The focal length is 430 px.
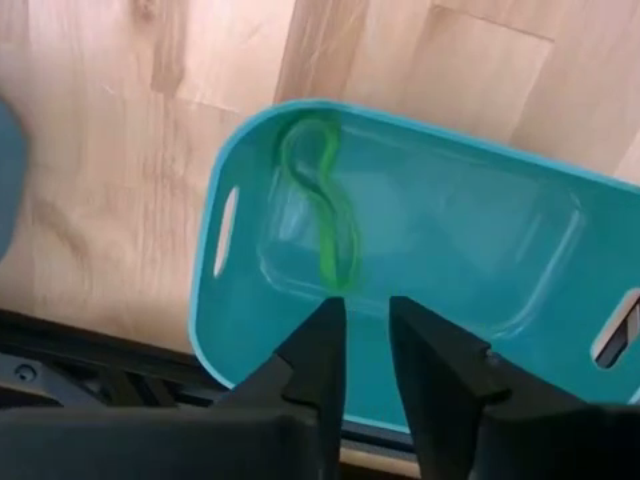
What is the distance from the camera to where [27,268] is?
20.4 centimetres

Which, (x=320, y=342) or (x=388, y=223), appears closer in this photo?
(x=320, y=342)

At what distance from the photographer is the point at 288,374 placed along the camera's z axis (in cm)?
6.5

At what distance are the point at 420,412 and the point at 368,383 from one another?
0.093 metres

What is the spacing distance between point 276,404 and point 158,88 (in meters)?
0.148

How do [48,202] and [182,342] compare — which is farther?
[182,342]

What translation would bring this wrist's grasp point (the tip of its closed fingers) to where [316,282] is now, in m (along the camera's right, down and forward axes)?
(-0.012, -0.001, 0.088)

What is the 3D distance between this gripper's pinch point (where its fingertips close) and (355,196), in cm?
8.2

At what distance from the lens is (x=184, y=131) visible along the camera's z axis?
17.4 cm

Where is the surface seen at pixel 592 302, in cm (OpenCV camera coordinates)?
(10.7, 2.4, 16.7)

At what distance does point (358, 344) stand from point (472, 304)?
0.057m

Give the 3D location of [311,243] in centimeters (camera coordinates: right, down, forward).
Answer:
(-0.4, 0.1, 19.1)

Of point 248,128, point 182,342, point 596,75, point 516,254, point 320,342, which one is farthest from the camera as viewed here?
point 182,342

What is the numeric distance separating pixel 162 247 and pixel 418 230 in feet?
0.377

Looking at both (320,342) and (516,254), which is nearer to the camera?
(320,342)

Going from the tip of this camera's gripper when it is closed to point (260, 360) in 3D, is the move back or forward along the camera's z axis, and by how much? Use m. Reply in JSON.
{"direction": "forward", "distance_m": 0.054}

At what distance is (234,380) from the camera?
149 mm

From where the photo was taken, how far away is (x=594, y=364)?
15.9cm

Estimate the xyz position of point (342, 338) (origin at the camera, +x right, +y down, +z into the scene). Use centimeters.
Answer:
(0.4, 1.9, 8.3)

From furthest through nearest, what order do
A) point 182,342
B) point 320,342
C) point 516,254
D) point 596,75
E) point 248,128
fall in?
point 182,342 > point 516,254 > point 596,75 > point 248,128 > point 320,342

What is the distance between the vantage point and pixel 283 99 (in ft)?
0.548

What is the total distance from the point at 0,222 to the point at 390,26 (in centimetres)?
17.1

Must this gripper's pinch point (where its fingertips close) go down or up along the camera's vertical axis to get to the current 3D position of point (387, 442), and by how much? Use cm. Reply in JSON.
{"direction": "down", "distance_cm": 8.5}

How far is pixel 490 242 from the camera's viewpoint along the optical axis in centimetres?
18.6

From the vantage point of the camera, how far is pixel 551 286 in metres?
0.188

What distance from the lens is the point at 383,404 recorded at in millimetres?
163

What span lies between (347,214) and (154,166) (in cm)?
8.3
